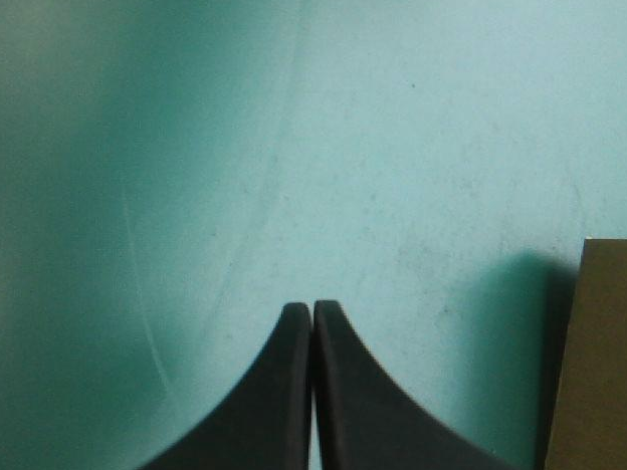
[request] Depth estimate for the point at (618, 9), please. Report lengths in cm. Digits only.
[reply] 44.6
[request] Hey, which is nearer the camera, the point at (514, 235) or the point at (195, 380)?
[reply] point at (195, 380)
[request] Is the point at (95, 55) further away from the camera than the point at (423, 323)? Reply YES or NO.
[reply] NO
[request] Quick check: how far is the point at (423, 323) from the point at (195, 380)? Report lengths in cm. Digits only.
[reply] 13.4
